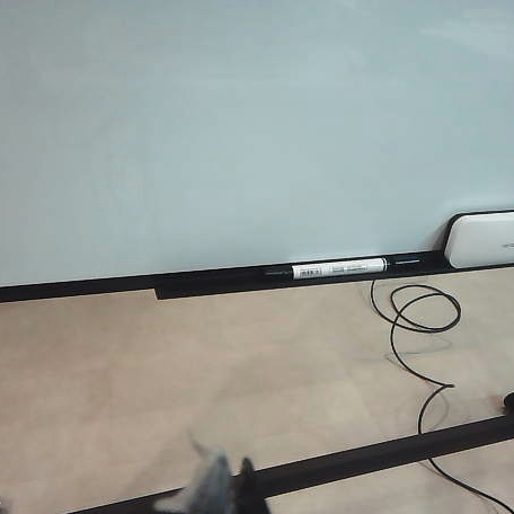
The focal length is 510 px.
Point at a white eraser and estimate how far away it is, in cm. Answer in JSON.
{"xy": [499, 237], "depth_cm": 56.3}
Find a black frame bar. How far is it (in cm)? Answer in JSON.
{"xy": [418, 445], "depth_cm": 79.5}
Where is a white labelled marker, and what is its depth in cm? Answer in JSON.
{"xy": [337, 268], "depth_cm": 54.0}
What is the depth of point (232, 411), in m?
1.244
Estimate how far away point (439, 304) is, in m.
1.685
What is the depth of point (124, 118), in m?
0.411
